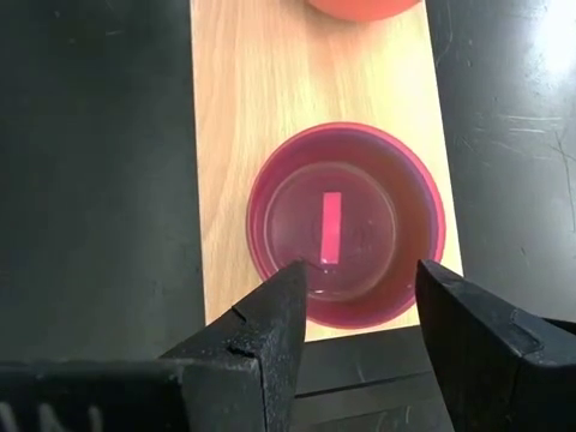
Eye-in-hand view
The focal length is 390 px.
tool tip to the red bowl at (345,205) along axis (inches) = 6.2
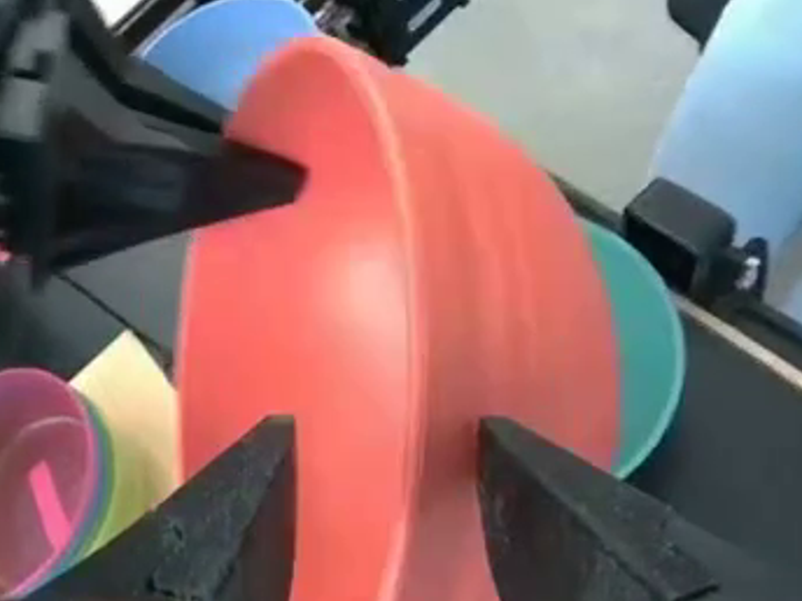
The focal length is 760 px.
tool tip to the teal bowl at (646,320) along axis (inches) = 9.0
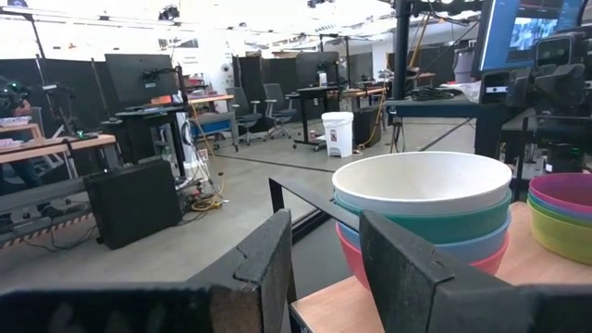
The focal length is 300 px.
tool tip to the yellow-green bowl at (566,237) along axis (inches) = 7.5
